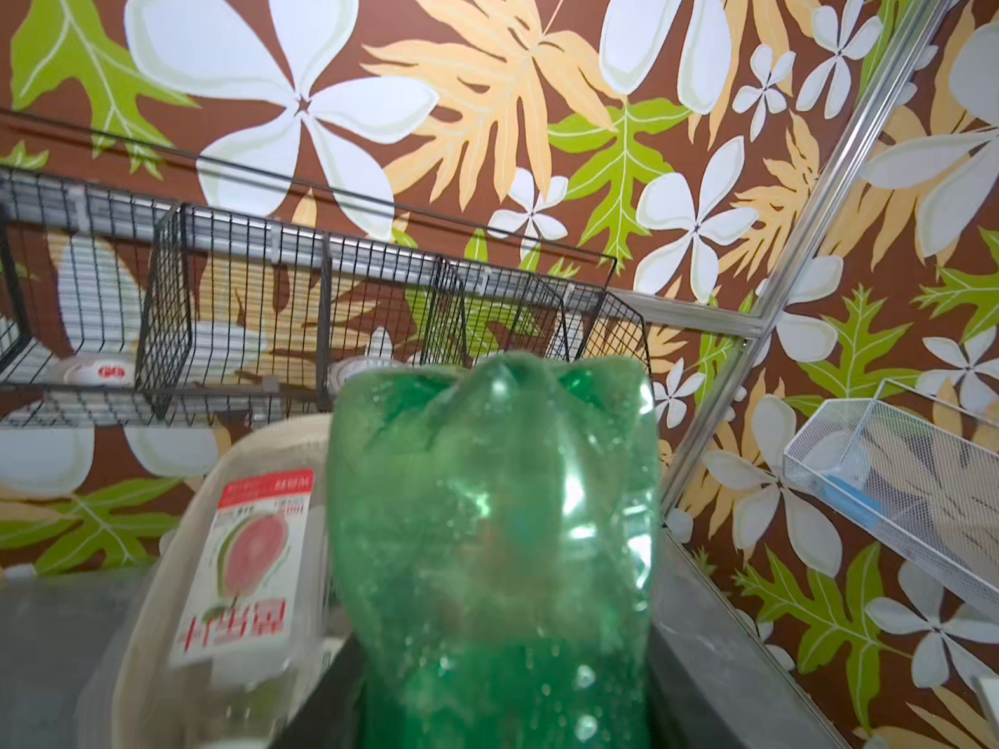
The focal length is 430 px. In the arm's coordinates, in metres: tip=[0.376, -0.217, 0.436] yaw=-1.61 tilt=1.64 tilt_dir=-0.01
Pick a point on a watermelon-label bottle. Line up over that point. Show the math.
Watermelon-label bottle: pixel (251, 561)
Where the gripper would land: (503, 604)
Error right in the image ≈ -0.096 m
Error up in the image ≈ 0.096 m
Image right, in the arm's axes = (cos(yaw), sin(yaw)) = (cos(-1.61), sin(-1.61)) = (-0.039, -0.999)
Image up, in the arm's axes = (-sin(yaw), cos(yaw)) = (0.999, -0.039)
Move = error right × image right + error up × image up = -0.096 × (-0.039, -0.999) + 0.096 × (0.999, -0.039) = (0.100, 0.092) m
Goal = tip + move = (0.376, -0.217) + (0.100, 0.092) = (0.476, -0.125) m
Distance to move = √(0.100² + 0.092²) = 0.136 m
Already lined up (within 0.02 m)? 0.136 ≥ 0.02, so no
